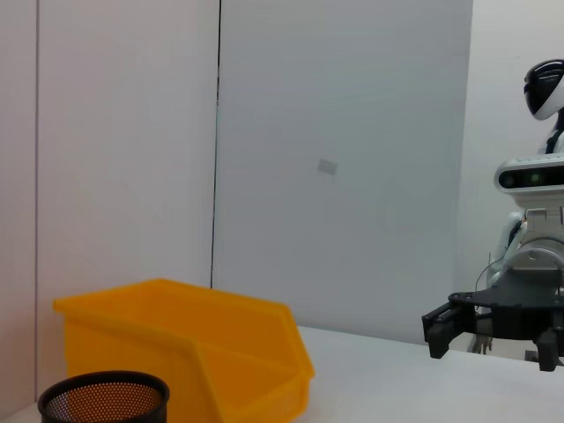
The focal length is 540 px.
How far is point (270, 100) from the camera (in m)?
0.888
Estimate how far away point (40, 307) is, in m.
0.566
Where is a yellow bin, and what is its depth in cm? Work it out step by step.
Location: (227, 352)
Endpoints: (65, 351), (306, 351)
Apparent size = 306 − 65 = 241 px
True size ≈ 23.2 cm
Depth = focal length × true size ÷ apparent size = 540 × 23.2 ÷ 241 = 52.0 cm
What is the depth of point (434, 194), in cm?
81.0
